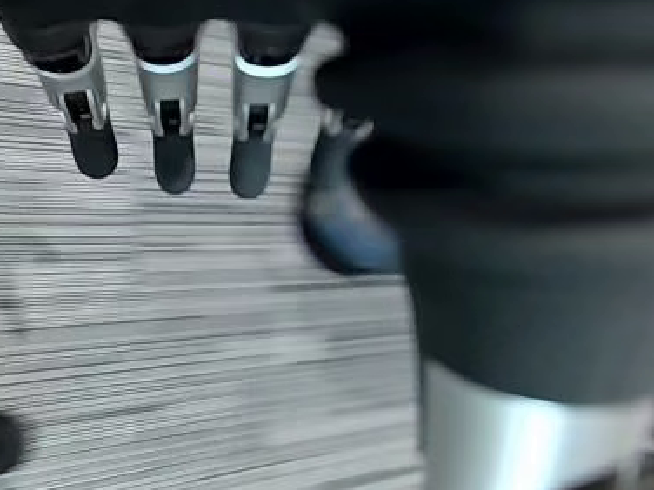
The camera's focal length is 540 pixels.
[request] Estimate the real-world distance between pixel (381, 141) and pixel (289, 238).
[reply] 64.1 cm
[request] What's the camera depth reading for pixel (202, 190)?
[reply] 64.8 cm
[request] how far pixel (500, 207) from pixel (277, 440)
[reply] 67.3 cm
